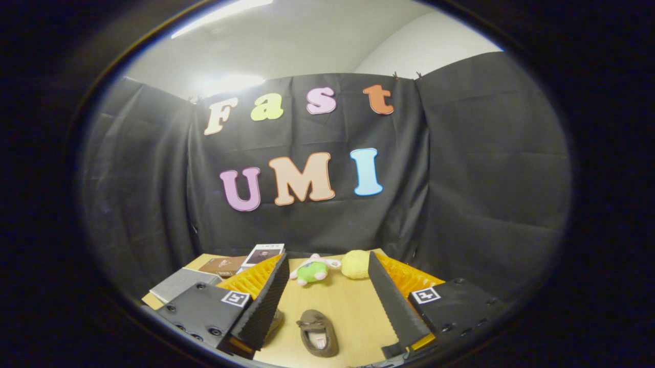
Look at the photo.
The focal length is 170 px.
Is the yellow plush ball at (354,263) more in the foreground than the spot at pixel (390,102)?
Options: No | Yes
Yes
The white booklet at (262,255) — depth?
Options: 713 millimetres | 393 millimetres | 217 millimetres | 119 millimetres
713 millimetres
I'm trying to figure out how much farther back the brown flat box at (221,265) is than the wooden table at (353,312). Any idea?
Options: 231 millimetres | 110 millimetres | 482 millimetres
231 millimetres
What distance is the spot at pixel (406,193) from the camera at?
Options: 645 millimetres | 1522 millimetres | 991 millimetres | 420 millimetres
991 millimetres
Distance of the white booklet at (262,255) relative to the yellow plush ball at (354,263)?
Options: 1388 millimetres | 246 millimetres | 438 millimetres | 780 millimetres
438 millimetres
